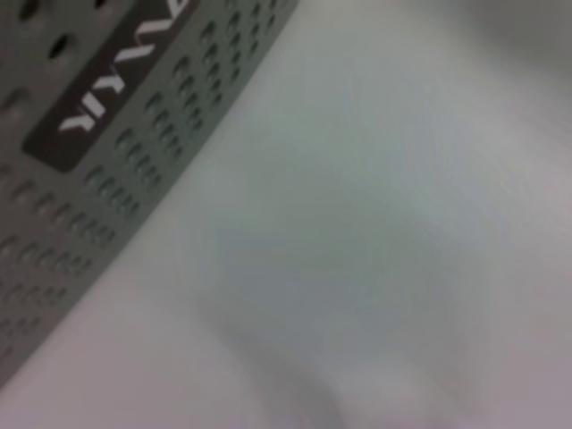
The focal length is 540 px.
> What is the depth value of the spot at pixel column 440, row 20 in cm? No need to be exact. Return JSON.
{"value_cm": 21}
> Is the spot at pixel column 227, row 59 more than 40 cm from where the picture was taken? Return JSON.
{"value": false}
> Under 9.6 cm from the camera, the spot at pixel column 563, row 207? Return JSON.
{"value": false}
